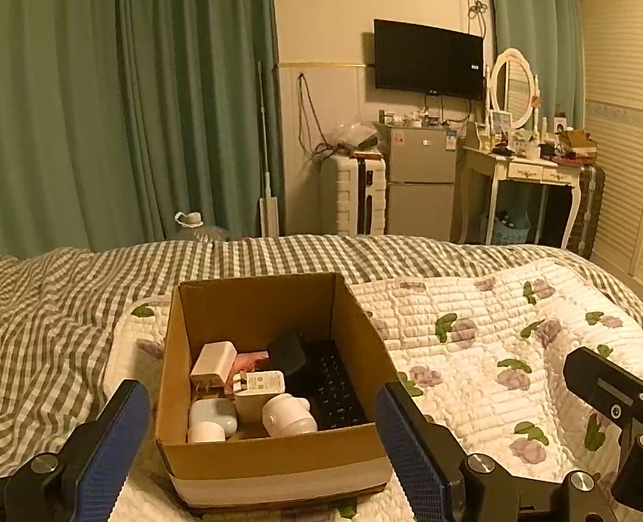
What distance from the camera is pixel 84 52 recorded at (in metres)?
1.359

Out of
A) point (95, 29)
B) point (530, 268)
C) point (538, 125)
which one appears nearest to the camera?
point (530, 268)

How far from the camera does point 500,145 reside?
1.969 m

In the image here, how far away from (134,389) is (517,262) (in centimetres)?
75.8

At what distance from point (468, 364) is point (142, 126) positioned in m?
2.219

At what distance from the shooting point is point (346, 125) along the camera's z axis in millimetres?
2036

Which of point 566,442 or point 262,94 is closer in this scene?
point 566,442

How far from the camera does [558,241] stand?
7.603 feet

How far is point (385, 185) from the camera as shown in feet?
6.434

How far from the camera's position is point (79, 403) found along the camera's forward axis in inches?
12.07

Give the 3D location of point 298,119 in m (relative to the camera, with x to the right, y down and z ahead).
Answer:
(-0.118, -0.837, 2.177)

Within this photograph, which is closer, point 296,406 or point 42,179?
point 296,406

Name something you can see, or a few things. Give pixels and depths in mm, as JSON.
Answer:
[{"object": "black keyboard", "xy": [338, 391], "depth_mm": 389}, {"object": "white plug charger", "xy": [212, 359], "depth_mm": 408}, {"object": "open brown cardboard box", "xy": [275, 459], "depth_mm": 240}, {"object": "pale blue case", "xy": [212, 416], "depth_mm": 341}, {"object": "white round bottle", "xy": [288, 416], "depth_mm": 326}]

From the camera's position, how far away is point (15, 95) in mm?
916

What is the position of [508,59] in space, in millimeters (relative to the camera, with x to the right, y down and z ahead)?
(1253, -1295, 2037)

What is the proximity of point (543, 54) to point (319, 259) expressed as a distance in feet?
8.450

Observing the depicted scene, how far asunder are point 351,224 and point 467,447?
170.8cm

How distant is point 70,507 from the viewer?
0.055 meters
